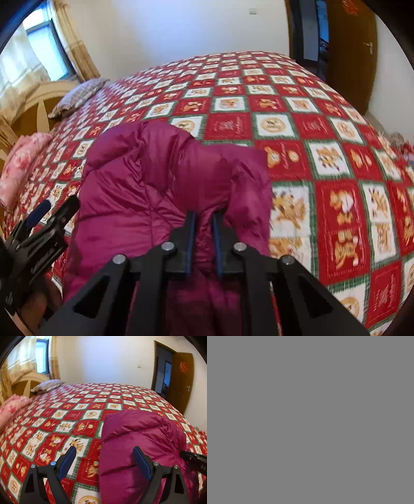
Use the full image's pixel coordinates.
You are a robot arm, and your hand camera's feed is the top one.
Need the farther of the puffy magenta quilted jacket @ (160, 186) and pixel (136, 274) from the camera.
puffy magenta quilted jacket @ (160, 186)

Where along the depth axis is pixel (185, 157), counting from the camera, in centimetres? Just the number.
12.7

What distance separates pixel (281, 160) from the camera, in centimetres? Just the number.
23.5

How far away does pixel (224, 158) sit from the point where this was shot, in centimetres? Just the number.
12.6

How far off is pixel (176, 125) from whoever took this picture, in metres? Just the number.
0.349

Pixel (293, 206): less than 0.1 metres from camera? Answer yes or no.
no

